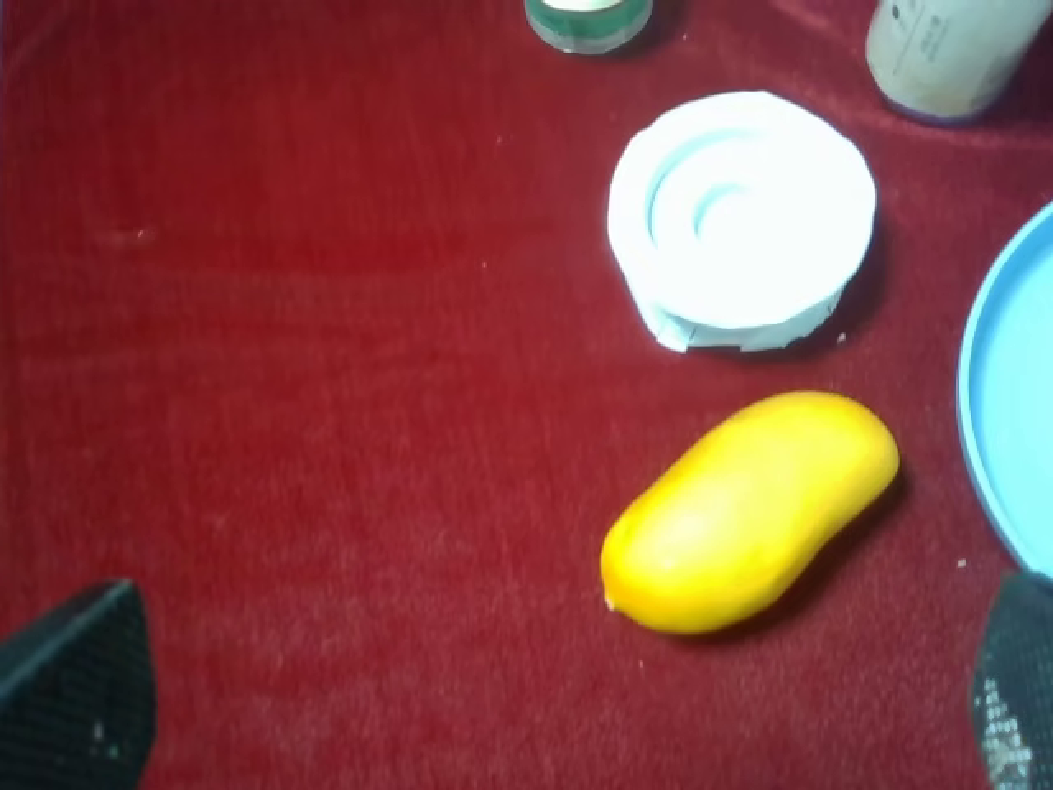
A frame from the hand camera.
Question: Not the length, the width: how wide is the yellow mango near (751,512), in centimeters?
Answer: About 5.9 cm.

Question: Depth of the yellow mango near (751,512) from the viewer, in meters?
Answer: That's 0.345 m.

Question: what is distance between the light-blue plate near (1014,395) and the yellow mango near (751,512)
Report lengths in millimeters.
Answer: My estimate is 134 mm.

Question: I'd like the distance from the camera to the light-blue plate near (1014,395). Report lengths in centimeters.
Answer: The light-blue plate near (1014,395) sits about 39.9 cm away.

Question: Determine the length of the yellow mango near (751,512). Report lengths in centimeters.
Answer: I make the yellow mango near (751,512) about 11.4 cm.

